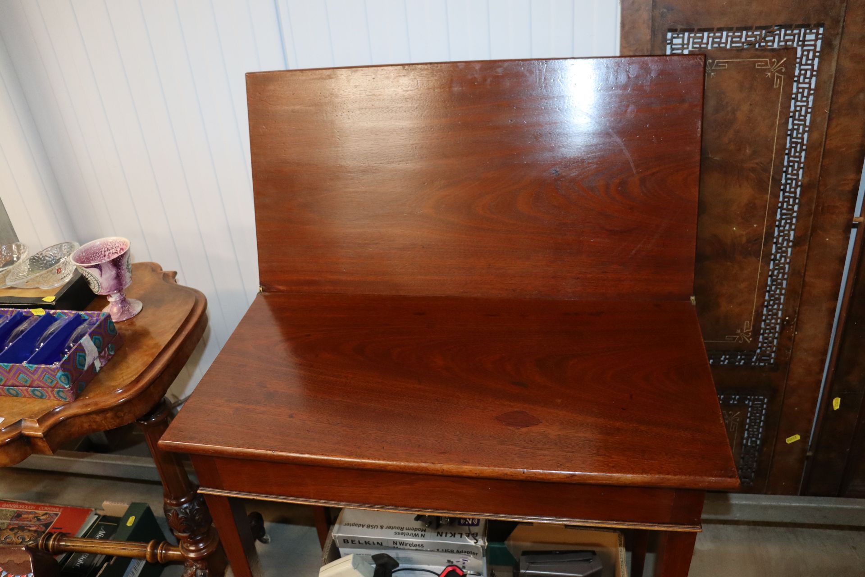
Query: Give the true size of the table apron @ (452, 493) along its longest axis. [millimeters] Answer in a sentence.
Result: The estimate for the length of the table apron @ (452, 493) is 753 millimeters.
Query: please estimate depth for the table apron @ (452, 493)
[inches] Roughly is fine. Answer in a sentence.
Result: In this image, the depth of the table apron @ (452, 493) is roughly 54 inches.
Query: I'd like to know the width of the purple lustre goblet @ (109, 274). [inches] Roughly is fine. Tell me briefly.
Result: Edge to edge, the purple lustre goblet @ (109, 274) spans 4 inches.
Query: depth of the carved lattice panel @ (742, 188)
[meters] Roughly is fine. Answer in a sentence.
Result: The camera sees the carved lattice panel @ (742, 188) at a depth of 1.77 meters.
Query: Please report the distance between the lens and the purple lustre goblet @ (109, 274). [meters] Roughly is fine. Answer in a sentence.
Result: The range from the camera to the purple lustre goblet @ (109, 274) is 1.71 meters.
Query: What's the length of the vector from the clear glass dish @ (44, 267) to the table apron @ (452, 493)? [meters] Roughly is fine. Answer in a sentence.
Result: A string stretched from the clear glass dish @ (44, 267) to the table apron @ (452, 493) would measure 1.03 meters.
